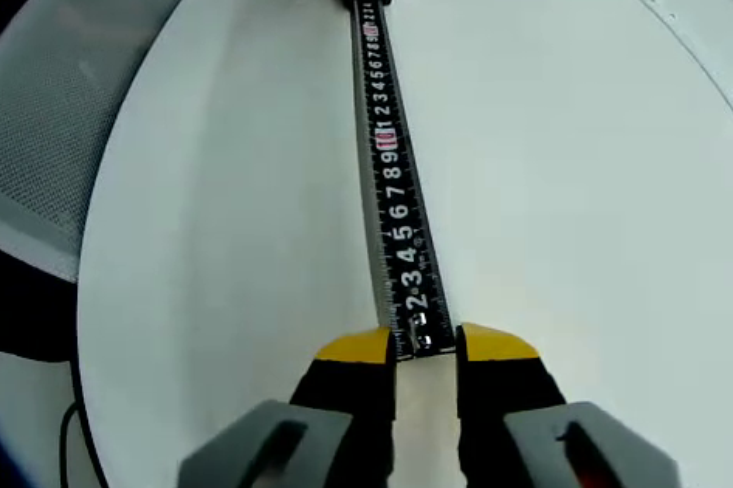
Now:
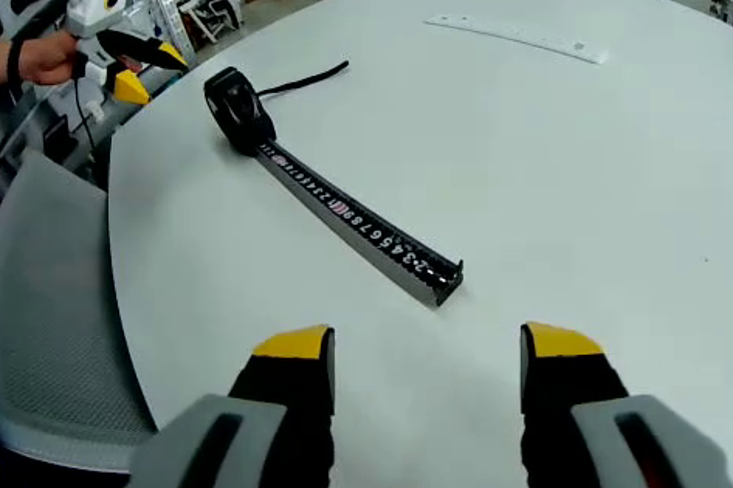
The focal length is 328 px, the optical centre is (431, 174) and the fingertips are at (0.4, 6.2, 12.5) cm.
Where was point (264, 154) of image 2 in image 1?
[360, 14]
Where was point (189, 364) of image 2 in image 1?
[141, 207]
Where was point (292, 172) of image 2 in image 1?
[370, 54]
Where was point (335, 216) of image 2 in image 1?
[372, 146]
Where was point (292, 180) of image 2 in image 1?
[361, 64]
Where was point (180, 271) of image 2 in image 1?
[194, 98]
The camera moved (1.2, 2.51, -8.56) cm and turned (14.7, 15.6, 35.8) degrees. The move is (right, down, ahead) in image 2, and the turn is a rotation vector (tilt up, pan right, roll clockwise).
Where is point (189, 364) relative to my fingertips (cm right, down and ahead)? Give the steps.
Match in image 1: (141, 207)
Lens distortion: too large to triangulate
Depth by eye ≈ 15.8 cm
Right of the camera ≈ -17.5 cm
Down from the camera ≈ 13.8 cm
Offset = (right, down, depth) - fingertips = (-17.5, 13.8, 15.8) - (0.4, 6.2, 12.5) = (-17.9, 7.6, 3.3) cm
Would closing now pinch that exact spot? no
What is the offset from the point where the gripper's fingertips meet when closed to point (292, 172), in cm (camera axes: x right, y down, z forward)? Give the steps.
Match in image 1: (370, 54)
Lens distortion: too large to triangulate
Depth by eye ≈ 27.2 cm
Right of the camera ≈ -12.4 cm
Down from the camera ≈ -0.1 cm
Offset = (right, down, depth) - fingertips = (-12.4, -0.1, 27.2) - (0.4, 6.2, 12.5) = (-12.8, -6.3, 14.7) cm
Would closing now pinch that exact spot? no
